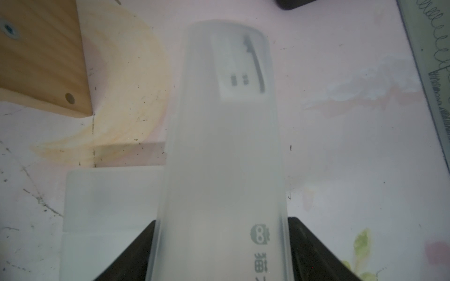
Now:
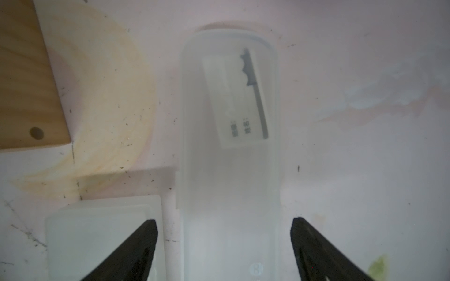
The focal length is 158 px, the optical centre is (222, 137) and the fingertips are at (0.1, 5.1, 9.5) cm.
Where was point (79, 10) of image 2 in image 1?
[112, 9]
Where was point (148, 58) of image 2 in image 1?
[166, 50]
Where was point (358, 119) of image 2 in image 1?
[337, 109]
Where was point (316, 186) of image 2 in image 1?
[306, 164]
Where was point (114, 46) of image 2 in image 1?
[139, 39]
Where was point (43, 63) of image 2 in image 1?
[78, 46]
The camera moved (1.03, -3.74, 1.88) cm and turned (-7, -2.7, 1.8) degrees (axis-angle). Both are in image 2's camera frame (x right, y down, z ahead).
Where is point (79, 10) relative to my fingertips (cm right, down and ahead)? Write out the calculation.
In image 1: (112, 9)
Lens distortion: small
Corrected for the turn = (112, 9) rotated by (7, 2.7, -1.8) degrees = (107, -17)
Parallax in x = 107 - 79 = 28 px
Pixels from centre = 107 - 222 = -115 px
Depth = (focal length * move right - pixels from centre * move ahead) / parallax = (158 * 1.03 - (-115) * 1.88) / 28 = (162.74 - (-216.2)) / 28 = 378.94 / 28 = 13.5 cm
Right of the camera ~ -12.4 cm
Down from the camera ~ -10.2 cm
From the fingertips = (right, down, depth) - fingertips = (-12.4, -10.2, 13.5) - (0.1, 5.1, 9.5) = (-12.5, -15.3, 4.0) cm
If I closed now, would that point be between the fingertips? no
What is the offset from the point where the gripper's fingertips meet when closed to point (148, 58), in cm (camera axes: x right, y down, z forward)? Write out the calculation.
In image 1: (166, 50)
Lens distortion: small
Corrected for the turn = (166, 50) rotated by (7, 2.7, -1.8) degrees = (167, 27)
Parallax in y = 27 - 58 = -31 px
Pixels from centre = 27 - 137 = -110 px
Depth = (focal length * move down - pixels from centre * move ahead) / parallax = (158 * (-3.74) - (-110) * 1.88) / (-31) = (-590.92 - (-206.8)) / (-31) = -384.12 / (-31) = 12.4 cm
Right of the camera ~ -5.9 cm
Down from the camera ~ -5.8 cm
From the fingertips = (right, down, depth) - fingertips = (-5.9, -5.8, 12.4) - (0.1, 5.1, 9.5) = (-6.0, -10.9, 2.9) cm
If I closed now, would that point be between the fingertips? no
